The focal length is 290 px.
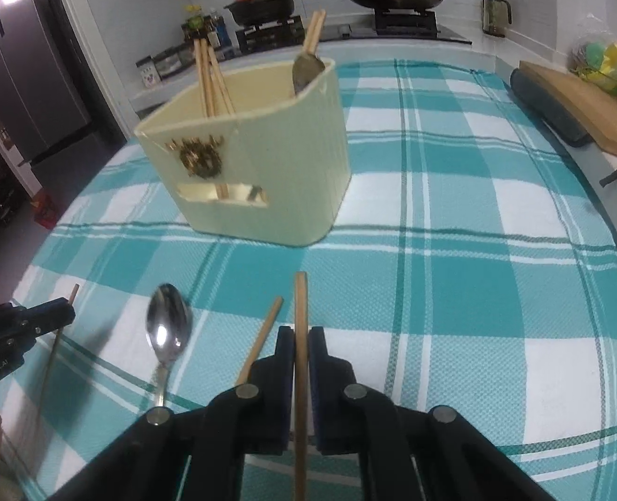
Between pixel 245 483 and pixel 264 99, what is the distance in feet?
1.07

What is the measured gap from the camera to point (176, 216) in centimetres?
30.8

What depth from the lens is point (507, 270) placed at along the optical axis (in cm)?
18.8

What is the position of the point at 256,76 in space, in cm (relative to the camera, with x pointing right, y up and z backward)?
(-5.0, 17.5, -24.7)

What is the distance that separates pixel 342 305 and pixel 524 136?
363 mm

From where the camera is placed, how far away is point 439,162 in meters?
0.28

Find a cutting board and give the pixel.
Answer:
(595, 112)

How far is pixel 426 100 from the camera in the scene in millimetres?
389

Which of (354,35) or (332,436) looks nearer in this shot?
(332,436)

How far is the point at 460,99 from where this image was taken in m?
0.39

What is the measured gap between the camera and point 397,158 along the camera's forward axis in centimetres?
29.7

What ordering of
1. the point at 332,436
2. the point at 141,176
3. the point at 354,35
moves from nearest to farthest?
the point at 332,436, the point at 141,176, the point at 354,35

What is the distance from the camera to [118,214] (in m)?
0.35

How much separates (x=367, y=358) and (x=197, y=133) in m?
0.19

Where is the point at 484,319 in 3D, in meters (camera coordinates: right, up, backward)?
(0.122, -0.047, -0.169)

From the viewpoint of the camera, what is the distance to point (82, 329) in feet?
0.74

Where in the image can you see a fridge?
(18, 75)

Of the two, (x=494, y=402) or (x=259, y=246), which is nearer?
(x=494, y=402)

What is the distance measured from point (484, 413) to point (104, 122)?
106.6 centimetres
